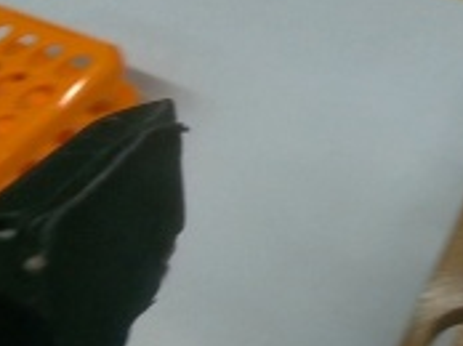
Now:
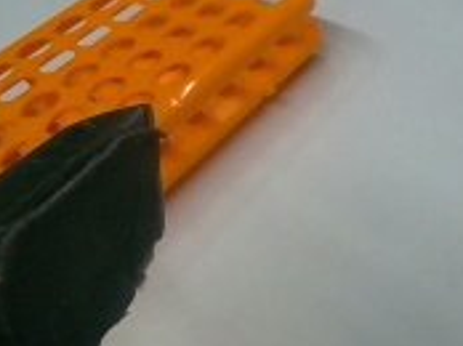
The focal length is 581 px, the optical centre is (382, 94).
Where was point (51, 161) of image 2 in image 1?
on the gripper
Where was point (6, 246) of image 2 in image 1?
on the gripper
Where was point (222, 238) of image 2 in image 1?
hidden
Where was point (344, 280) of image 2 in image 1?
out of view
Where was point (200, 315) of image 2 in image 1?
out of view
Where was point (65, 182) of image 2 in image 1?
on the gripper
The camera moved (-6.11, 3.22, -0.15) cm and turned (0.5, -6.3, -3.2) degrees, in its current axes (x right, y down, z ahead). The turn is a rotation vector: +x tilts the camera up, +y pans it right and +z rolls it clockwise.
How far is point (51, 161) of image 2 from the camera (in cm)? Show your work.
Same point in image 1: it moves with the camera, so can't triangulate
Depth by eye ≈ 6.8 cm
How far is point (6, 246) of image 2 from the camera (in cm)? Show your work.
Same point in image 1: it moves with the camera, so can't triangulate
Depth by eye ≈ 5.5 cm
